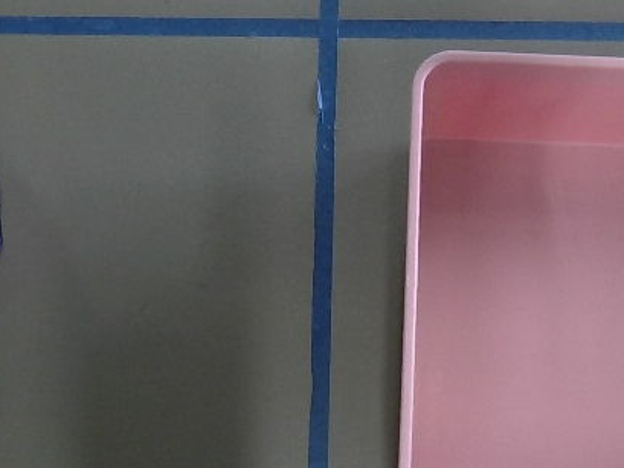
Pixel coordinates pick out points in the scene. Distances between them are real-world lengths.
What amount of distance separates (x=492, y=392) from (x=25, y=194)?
265 mm

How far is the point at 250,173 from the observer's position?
14.70 inches

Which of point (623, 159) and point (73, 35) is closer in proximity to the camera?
point (623, 159)

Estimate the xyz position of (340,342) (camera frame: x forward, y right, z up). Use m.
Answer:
(0.364, 0.015, -0.056)

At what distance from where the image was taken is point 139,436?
14.37 inches

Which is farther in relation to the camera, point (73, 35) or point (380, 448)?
point (73, 35)

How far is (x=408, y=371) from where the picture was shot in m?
0.262

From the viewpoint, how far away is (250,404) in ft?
1.193

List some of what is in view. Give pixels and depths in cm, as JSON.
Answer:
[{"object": "empty pink bin", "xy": [598, 333], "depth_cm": 35.2}]

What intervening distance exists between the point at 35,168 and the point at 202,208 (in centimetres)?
9.2

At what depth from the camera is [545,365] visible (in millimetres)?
353

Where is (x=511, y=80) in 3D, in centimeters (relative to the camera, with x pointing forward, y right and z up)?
(28.5, 8.1, 6.3)

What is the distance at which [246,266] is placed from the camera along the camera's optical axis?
0.370 m

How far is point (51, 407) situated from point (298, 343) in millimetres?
133

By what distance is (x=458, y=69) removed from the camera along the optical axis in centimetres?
27.6

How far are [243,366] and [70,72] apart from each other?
183 mm

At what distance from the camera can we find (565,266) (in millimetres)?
356
